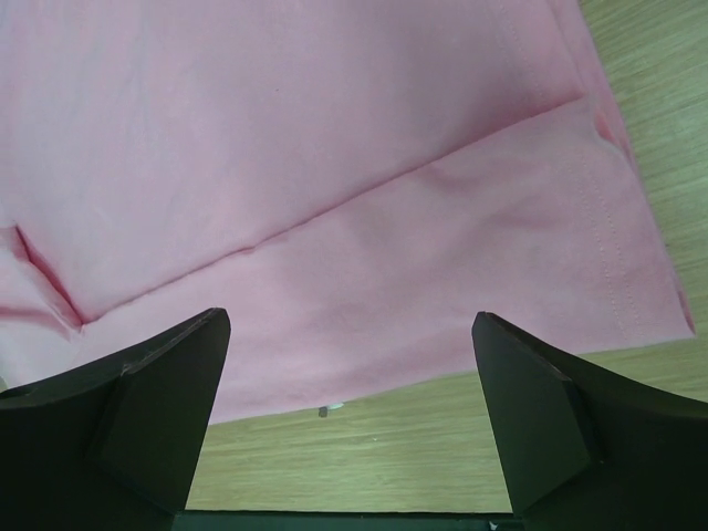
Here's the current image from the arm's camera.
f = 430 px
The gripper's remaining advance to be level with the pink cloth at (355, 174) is 10cm.
